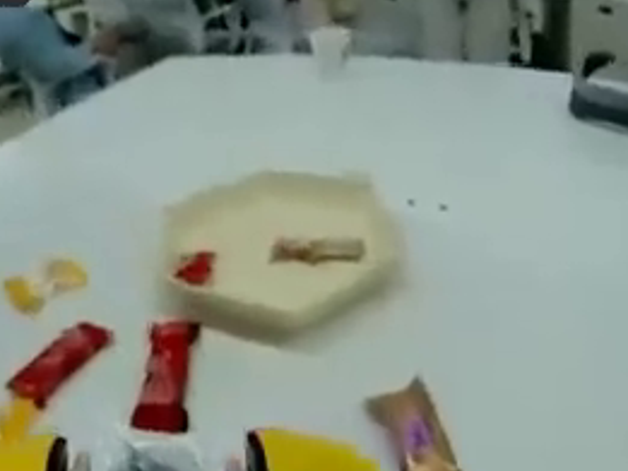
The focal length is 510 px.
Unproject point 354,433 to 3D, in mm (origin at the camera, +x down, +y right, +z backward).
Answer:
(118, 30, -291)

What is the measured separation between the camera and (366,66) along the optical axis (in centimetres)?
97.3

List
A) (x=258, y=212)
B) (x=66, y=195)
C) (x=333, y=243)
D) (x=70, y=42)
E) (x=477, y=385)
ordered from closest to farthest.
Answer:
(x=477, y=385) < (x=333, y=243) < (x=258, y=212) < (x=66, y=195) < (x=70, y=42)

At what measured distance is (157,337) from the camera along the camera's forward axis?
0.34m

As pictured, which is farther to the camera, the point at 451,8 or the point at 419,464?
the point at 451,8

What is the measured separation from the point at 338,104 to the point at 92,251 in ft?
1.52

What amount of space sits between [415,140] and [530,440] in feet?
1.45

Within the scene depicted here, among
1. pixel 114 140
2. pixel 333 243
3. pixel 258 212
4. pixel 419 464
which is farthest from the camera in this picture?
pixel 114 140

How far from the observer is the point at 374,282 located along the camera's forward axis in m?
0.41

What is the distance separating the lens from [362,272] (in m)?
0.38

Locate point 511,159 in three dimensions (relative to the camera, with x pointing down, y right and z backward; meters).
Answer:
(-0.085, 0.247, -0.589)

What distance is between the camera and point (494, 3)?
204.5 cm

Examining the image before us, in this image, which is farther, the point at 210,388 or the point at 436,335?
the point at 436,335

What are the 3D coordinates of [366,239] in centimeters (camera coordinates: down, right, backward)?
(0.4, 4.7, -45.1)

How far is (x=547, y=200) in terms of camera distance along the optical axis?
50.6 centimetres

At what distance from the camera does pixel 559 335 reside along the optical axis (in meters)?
0.35

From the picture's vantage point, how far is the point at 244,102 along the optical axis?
32.38 inches

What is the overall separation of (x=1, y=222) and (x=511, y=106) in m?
0.74

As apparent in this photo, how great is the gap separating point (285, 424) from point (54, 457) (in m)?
0.23

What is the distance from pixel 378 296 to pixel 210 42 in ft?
7.54

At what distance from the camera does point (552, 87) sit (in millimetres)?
830

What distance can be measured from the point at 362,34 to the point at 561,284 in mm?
2276

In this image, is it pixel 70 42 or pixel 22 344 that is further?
pixel 70 42
